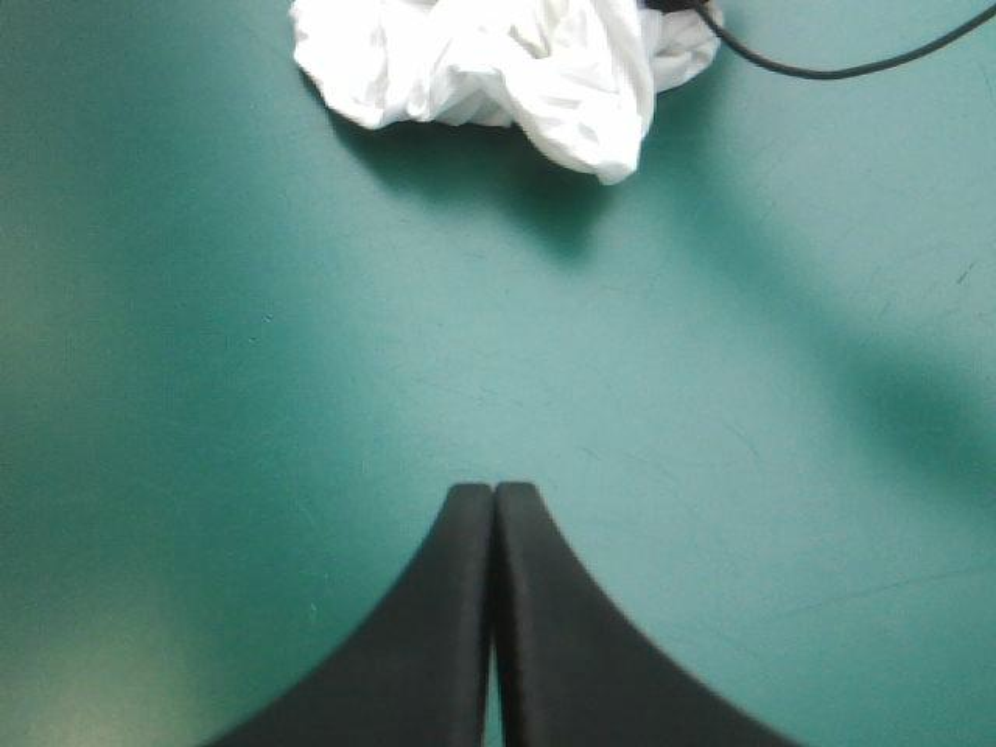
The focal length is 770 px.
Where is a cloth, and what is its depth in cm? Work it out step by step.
Pixel: (475, 58)
Edges: (319, 91), (660, 91)
Apparent size = 660 - 319 = 341 px
Physical size ≈ 18.8 cm
Depth = focal length · physical size / apparent size = 770 · 18.8 / 341 = 42.5 cm
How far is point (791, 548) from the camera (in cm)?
37.3
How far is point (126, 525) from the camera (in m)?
0.362
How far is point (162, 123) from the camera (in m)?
0.432
